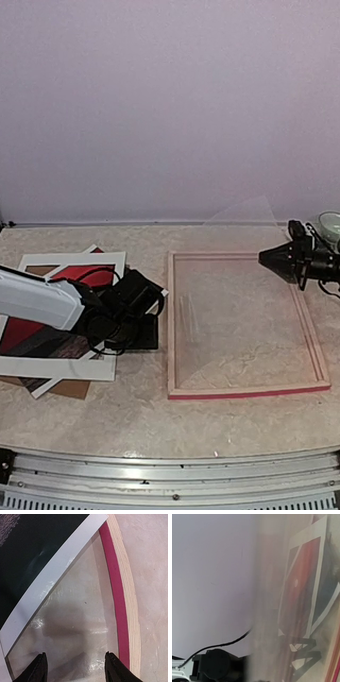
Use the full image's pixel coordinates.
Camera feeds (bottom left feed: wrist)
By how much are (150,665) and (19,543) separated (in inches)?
8.17

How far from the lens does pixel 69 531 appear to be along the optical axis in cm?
10.2

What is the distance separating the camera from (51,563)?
0.324ft

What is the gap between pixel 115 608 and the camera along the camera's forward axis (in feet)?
0.399

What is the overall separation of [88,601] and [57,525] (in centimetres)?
7.9

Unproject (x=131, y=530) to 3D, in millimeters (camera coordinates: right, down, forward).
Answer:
(67, -91, 144)

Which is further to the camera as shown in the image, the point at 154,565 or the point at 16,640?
the point at 154,565

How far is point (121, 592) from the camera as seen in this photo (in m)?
0.111

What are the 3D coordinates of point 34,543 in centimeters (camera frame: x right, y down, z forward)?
(-4.3, -4.9, 9.7)

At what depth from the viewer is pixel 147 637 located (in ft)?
0.438

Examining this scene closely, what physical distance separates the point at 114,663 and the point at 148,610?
8.9 cm

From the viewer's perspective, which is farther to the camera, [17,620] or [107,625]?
[107,625]

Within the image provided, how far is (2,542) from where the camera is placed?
0.090 metres

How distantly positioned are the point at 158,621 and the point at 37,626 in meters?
0.145

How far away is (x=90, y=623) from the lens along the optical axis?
11.4 cm

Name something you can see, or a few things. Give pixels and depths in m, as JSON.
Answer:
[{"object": "white mat", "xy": [49, 580], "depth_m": 0.097}]

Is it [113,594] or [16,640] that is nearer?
[16,640]

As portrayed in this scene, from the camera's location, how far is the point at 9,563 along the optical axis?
0.091 m
